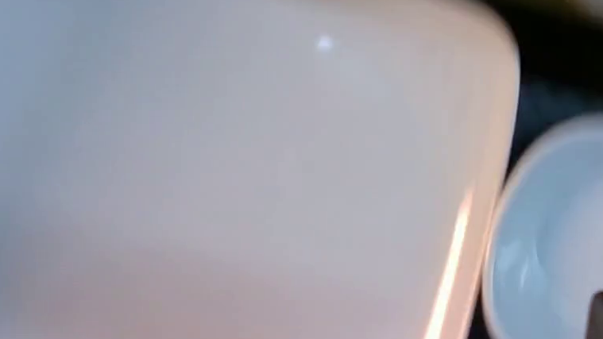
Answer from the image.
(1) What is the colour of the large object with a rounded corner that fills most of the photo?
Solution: White, with a slight pinkish tint.
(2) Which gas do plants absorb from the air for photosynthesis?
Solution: Carbon dioxide
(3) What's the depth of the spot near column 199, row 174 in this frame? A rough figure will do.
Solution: about 32 cm
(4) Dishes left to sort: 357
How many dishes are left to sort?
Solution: 357 dishes
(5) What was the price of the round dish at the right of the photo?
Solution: The photo cannot tell its price.
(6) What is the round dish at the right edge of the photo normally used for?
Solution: It is normally used for holding or serving food.
